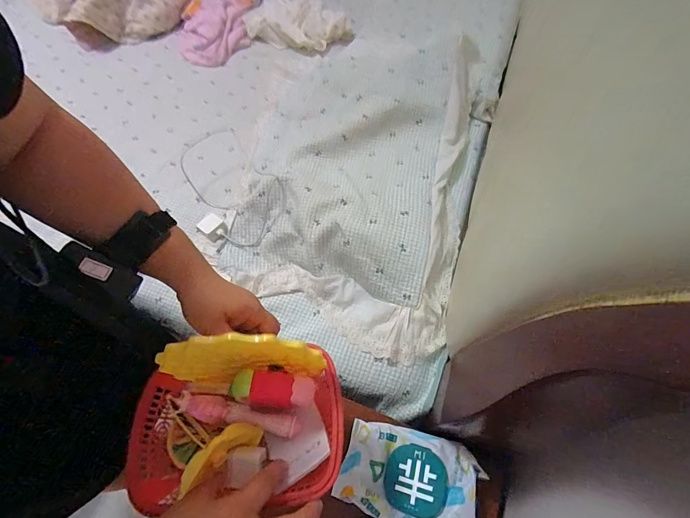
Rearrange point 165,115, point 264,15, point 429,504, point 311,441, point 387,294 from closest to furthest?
point 311,441, point 429,504, point 387,294, point 165,115, point 264,15

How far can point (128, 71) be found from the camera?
109.7 centimetres

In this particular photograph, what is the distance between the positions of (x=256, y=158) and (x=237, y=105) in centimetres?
23.6

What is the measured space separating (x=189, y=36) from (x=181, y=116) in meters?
0.35

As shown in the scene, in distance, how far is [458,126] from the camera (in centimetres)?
81.0

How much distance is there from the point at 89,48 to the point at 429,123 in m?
1.15

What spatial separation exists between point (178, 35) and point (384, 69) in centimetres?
78.5

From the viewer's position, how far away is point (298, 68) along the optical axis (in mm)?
1041

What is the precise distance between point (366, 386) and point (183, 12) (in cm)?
133.2

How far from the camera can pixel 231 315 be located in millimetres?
369

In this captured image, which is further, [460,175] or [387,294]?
[460,175]

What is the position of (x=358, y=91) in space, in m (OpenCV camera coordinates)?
(0.035, -0.420, 0.861)

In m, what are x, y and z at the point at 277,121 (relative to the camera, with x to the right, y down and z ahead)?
(-0.184, -0.373, 0.933)

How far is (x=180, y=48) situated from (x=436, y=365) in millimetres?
1245

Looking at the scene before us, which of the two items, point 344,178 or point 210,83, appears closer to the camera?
point 344,178

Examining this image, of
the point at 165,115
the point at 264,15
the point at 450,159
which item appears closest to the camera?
the point at 450,159

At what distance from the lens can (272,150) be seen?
2.855ft

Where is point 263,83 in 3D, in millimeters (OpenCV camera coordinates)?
(-248, -531, 1040)

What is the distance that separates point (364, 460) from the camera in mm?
491

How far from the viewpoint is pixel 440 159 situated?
75.4cm

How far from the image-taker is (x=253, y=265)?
0.73 m

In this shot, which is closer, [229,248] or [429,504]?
[429,504]

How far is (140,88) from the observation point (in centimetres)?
106.3
